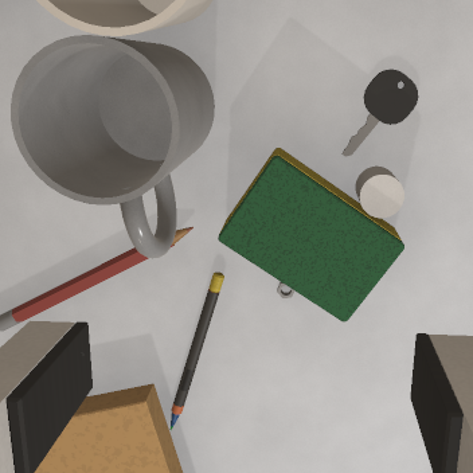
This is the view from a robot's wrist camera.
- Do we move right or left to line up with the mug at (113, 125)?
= left
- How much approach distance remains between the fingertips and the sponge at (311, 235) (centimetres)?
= 18.9
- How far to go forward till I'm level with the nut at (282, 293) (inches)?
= 8.7
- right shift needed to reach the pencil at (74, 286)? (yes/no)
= No
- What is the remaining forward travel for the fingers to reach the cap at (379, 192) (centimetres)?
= 19.8
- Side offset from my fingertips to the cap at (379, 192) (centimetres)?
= right: 4.9
